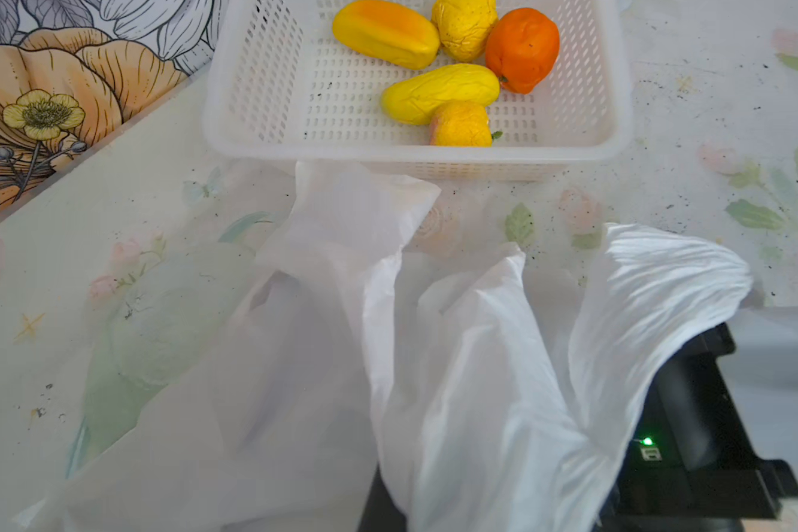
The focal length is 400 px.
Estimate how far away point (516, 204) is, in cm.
41.0
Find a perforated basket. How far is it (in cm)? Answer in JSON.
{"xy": [294, 89], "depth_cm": 45.8}
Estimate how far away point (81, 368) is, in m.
0.369
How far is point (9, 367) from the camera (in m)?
0.373
